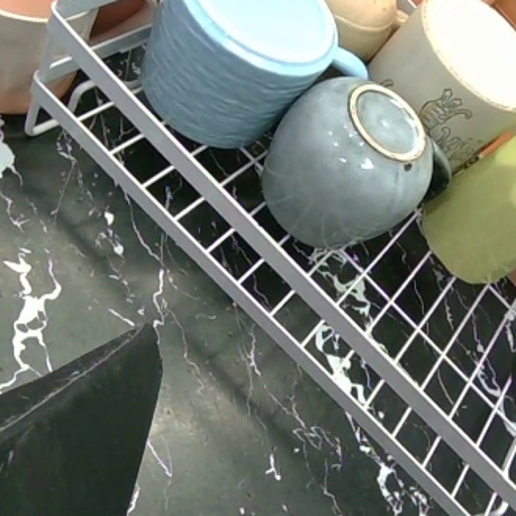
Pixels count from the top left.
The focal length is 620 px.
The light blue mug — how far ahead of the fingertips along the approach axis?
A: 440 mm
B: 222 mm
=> B
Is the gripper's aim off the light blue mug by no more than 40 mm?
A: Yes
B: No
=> B
